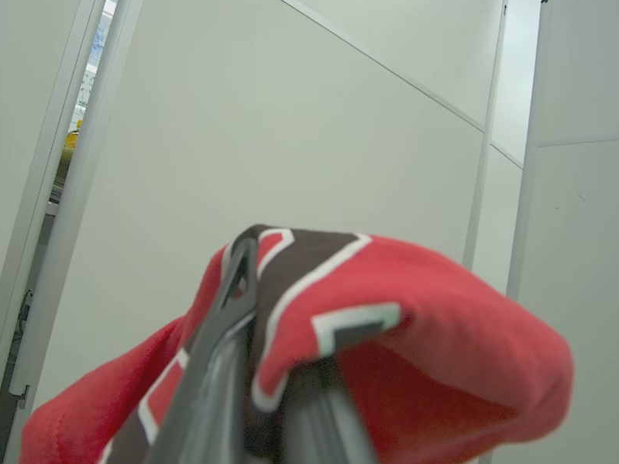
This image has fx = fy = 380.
**Question:** Guess how far the spot at x=60, y=140 is from the lens. No need to be exact. Say it as you would aloud.
**Answer:** Nineteen inches.

**Question:** 80 inches — is the spot at x=349, y=132 closer than that to the camera? True or false?
**Answer:** True.

**Question:** Range to the spot at x=83, y=330? No need to be exact. Say it as you would aloud.
**Answer:** Twenty-one inches.

**Question:** Can you tell how far the spot at x=595, y=402 is from the camera? No need to be exact. Say it as you would aloud.
**Answer:** Thirty-five inches.

**Question:** Which of these two is further from the camera: the spot at x=228, y=155, the spot at x=431, y=58?
**Answer:** The spot at x=431, y=58.

**Question:** If I'm looking through this camera, how far away is the spot at x=52, y=323? No need to be exact. Say it as you would aloud.
**Answer:** Twenty inches.

**Question:** Estimate the distance that separates the spot at x=349, y=132 and the spot at x=595, y=402. No need to be exact. Say it as you would aloud.
**Answer:** Thirty-two inches.

